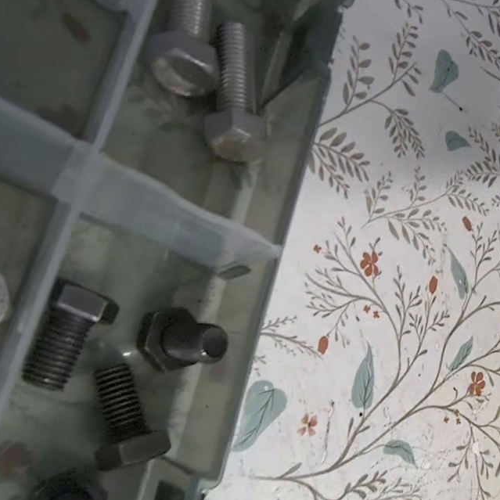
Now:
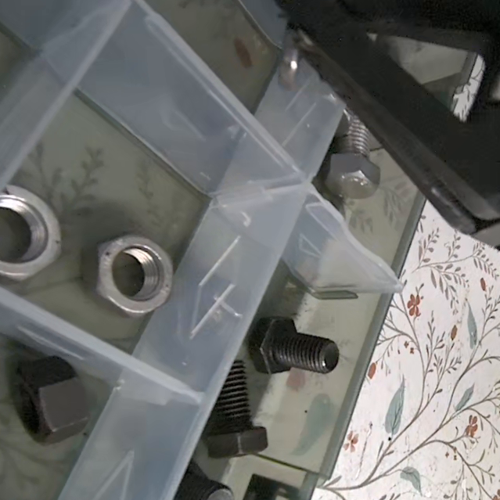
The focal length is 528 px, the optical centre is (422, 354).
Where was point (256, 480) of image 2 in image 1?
[161, 486]
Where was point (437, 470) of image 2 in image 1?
[434, 438]
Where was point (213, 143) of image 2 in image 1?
out of view
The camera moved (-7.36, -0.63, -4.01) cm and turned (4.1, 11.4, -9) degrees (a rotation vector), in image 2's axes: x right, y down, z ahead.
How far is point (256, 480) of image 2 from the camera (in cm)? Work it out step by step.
In image 1: (161, 486)
Lens distortion: small, but non-square pixels can throw off triangulation
Depth by eye ~ 20.7 cm
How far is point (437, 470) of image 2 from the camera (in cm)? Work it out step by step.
In image 1: (434, 438)
Lens distortion: small, but non-square pixels can throw off triangulation
Depth by eye ~ 34.7 cm
